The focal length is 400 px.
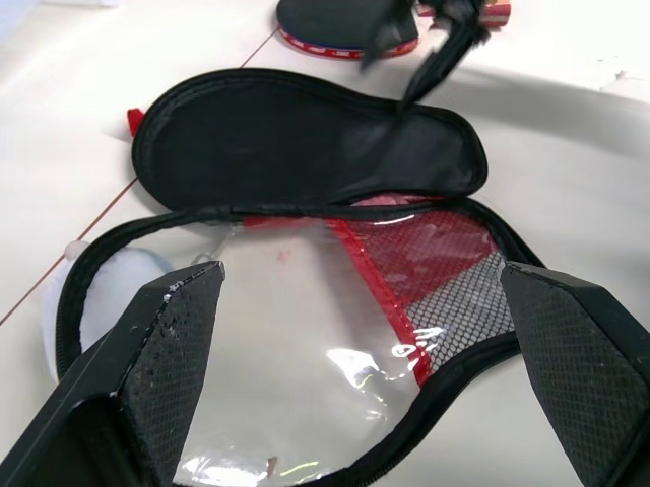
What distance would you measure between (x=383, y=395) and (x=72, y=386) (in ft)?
0.612

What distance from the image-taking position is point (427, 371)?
0.720ft

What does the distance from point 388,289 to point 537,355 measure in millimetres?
164

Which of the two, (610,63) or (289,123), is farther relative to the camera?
(610,63)

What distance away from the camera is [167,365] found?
6.8cm

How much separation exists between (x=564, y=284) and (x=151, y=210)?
26.8 centimetres

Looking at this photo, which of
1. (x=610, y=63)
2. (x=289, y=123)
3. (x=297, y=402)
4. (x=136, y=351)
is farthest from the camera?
(x=610, y=63)

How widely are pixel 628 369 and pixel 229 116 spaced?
323 millimetres

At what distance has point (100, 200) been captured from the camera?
285 mm

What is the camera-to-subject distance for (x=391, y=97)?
14.08 inches

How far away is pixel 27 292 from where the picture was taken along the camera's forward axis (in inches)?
9.51

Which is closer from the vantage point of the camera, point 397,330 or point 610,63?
point 397,330

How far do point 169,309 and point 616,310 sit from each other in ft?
0.253

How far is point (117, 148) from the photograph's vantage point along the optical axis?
31.2 centimetres

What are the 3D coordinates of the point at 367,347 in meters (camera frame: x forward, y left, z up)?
(0.234, -0.024, -0.059)

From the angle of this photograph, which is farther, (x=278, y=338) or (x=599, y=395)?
(x=278, y=338)

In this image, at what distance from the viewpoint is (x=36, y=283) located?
24.6cm

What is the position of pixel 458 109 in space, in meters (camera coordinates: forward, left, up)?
(0.352, -0.118, 0.122)

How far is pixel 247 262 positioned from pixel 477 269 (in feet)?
0.492

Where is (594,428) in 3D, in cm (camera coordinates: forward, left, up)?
(6.6, -4.5, -3.0)

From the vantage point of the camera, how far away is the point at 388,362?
9.01 inches

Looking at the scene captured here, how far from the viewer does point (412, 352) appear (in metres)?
0.230

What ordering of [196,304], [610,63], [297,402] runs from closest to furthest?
[196,304], [297,402], [610,63]
